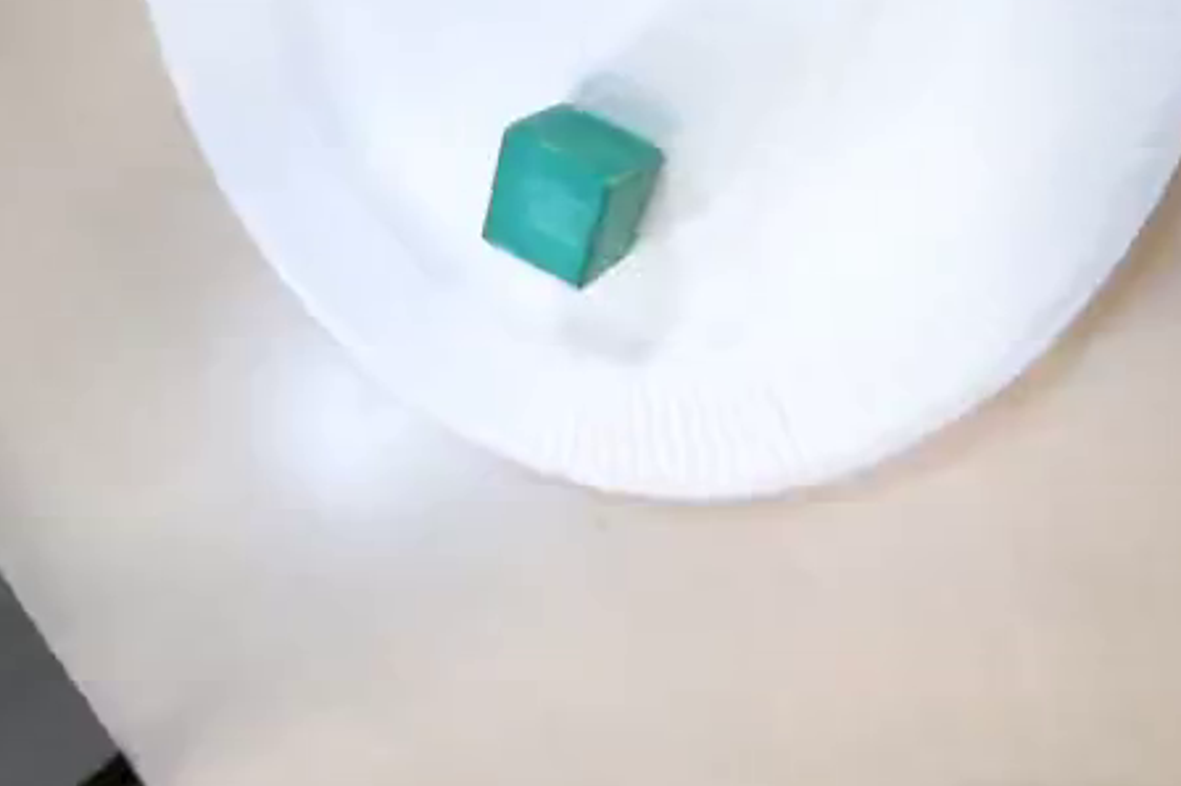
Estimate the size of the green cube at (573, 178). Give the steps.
Actual span ≈ 2.9 cm
Edge pixels: (534, 264), (600, 120)
Span in the image = √((600 - 534)² + (264 - 120)²) = 158 px
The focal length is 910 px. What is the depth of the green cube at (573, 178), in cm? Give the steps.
Distance from the camera = focal length × actual span / span in the image = 910 × 2.9 / 158 = 16.7 cm
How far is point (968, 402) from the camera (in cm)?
16.2
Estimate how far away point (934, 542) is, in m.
0.187
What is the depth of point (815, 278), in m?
0.167
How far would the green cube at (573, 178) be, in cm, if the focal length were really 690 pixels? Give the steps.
Distance from the camera = focal length × actual span / span in the image = 690 × 2.9 / 158 = 12.7 cm
